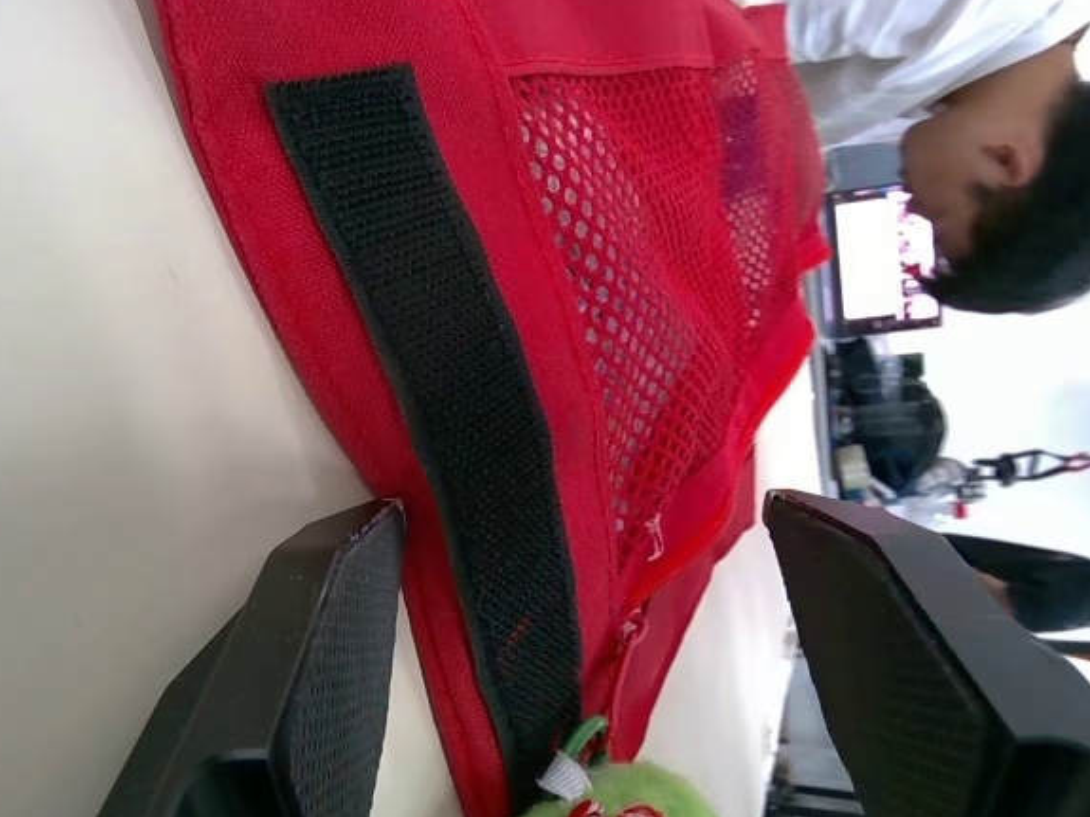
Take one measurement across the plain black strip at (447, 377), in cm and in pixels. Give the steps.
Physical span ≈ 11.0 cm
Edge pixels: (342, 77), (571, 729)
Span in pixels = √((571 − 342)² + (729 − 77)²) = 691 px
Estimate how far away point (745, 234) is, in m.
0.200
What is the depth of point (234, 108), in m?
0.085
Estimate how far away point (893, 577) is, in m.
0.071
